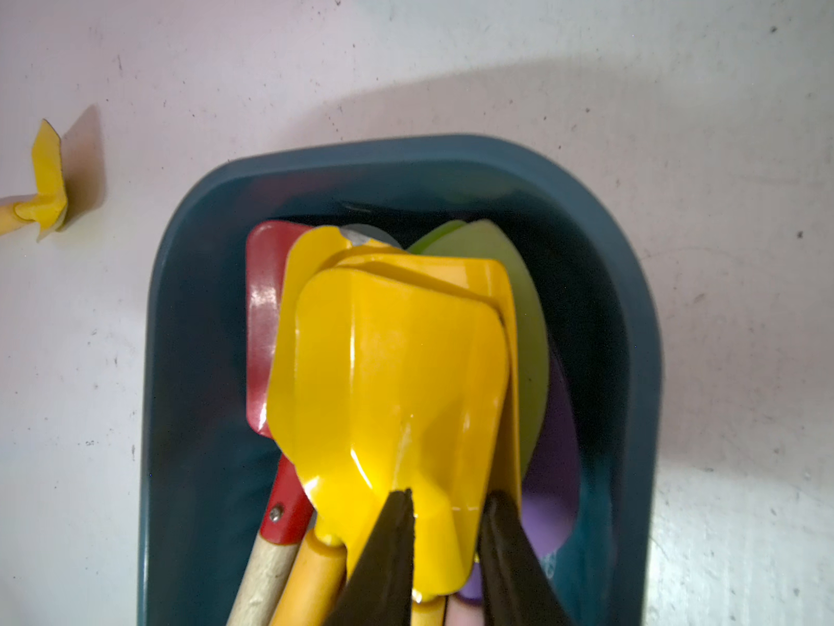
Q: To bring the camera into contact with one of the yellow shovel located at 45,212 or the red shovel located at 274,236, which needs more travel?
A: The yellow shovel
Q: For a time-of-flight sensor at the lens, would the yellow handle located at 312,588 or the yellow shovel located at 45,212 return its echo earlier? Answer the yellow shovel located at 45,212 or the yellow handle located at 312,588.
A: The yellow handle
Q: Once the picture is rotated 180 degrees, which would have the larger top-origin y pixel value, the yellow handle located at 312,588 or the red shovel located at 274,236?
A: The red shovel
Q: If the arm carries something sideways from the yellow shovel located at 45,212 to the yellow handle located at 312,588, which direction does it move across the picture, left or right?
A: Right
